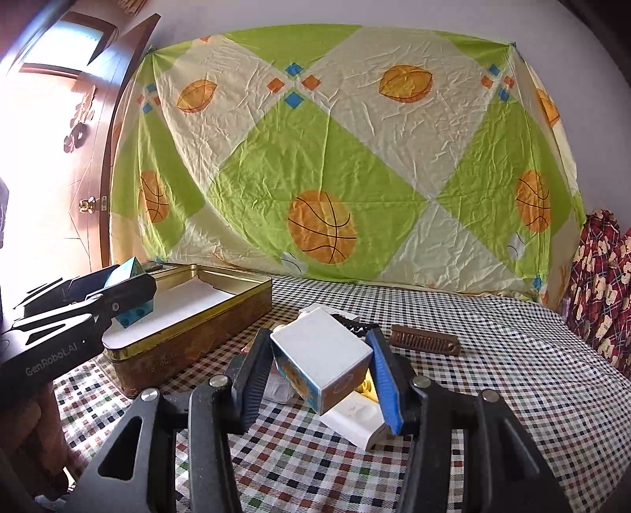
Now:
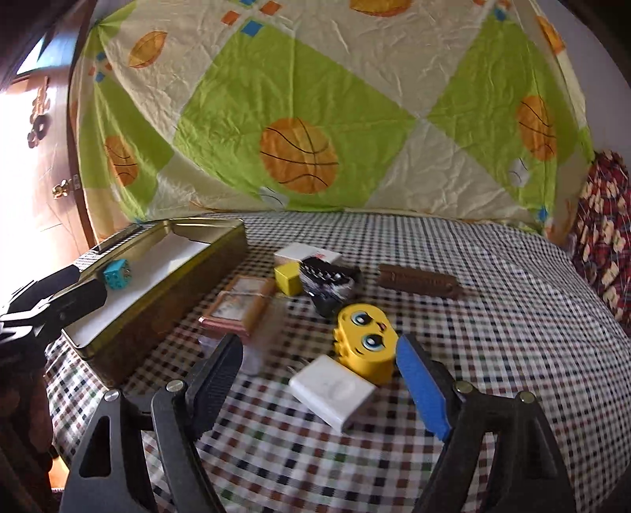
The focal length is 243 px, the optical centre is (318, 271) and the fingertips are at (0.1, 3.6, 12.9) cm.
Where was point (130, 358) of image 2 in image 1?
[161, 373]
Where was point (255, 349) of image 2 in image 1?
[289, 380]
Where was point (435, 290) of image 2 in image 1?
[438, 348]
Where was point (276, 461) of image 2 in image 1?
[305, 474]
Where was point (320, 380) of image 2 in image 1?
[347, 406]
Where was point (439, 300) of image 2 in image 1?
[442, 357]
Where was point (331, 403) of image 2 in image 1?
[359, 422]
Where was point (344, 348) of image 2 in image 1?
[367, 384]
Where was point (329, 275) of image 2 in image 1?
[352, 327]
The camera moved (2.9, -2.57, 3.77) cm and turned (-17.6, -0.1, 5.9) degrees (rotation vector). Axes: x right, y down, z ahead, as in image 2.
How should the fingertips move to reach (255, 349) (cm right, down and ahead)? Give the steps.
Same point in image 1: (289, 380)
Lens distortion: too large to triangulate
Estimated depth ≈ 16.8 cm
Right of the camera ≈ -4.6 cm
Down from the camera ≈ 5.7 cm
From the fingertips = (right, down, depth) - fingertips = (-4.6, 5.7, 16.8) - (0.1, 3.6, 12.9) = (-4.7, 2.1, 3.9) cm
If I closed now, would that point be between the fingertips? no
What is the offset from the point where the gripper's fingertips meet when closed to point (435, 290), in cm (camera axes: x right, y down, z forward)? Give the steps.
Same point in image 1: (438, 348)
Lens distortion: too large to triangulate
Estimated depth ≈ 24.5 cm
Right of the camera ≈ 12.9 cm
Down from the camera ≈ 2.1 cm
From the fingertips = (right, down, depth) - fingertips = (12.9, 2.1, 24.5) - (0.1, 3.6, 12.9) = (12.8, -1.5, 11.6) cm
If I closed now, would that point be between the fingertips? no
